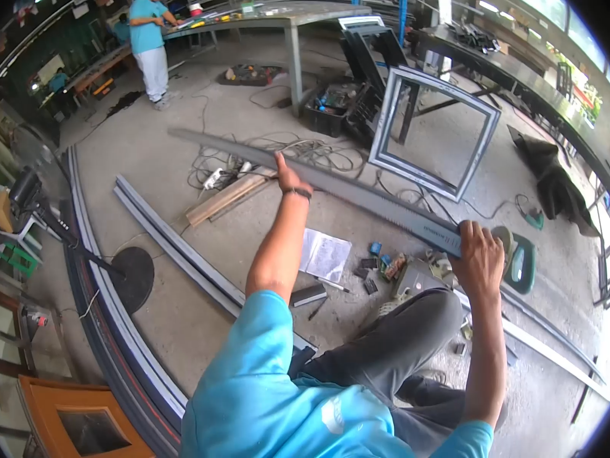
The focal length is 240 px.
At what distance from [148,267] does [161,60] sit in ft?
6.018

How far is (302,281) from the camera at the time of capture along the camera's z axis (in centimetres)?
93.4

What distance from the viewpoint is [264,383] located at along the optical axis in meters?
0.190

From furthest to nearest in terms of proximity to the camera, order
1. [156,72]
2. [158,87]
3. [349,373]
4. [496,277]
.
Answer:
[158,87], [156,72], [349,373], [496,277]

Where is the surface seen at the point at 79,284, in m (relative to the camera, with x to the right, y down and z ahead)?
(-1.271, 0.306, 0.829)

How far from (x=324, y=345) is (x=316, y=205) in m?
0.648

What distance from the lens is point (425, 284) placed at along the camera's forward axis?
86.8 centimetres

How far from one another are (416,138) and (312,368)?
4.947 feet

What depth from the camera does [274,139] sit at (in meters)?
1.394

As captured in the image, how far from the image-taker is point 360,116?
4.340 ft

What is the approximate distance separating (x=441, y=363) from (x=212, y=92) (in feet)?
8.631

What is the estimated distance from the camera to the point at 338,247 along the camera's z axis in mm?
1023

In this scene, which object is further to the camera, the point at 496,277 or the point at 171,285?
the point at 171,285

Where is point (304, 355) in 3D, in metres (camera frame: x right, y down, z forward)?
(0.002, 0.340, 0.570)

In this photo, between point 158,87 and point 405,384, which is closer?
point 405,384

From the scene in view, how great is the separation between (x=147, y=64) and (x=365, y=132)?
1.929 m

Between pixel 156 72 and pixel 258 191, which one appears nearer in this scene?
pixel 258 191

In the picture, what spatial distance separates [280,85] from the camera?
1.837 m

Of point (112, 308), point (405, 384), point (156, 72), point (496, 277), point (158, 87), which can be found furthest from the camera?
point (158, 87)

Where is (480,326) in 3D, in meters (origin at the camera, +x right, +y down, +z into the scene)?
(0.289, 0.154, 0.277)

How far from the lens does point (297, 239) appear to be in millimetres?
480

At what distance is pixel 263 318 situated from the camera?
293 millimetres

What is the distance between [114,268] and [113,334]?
33.7cm
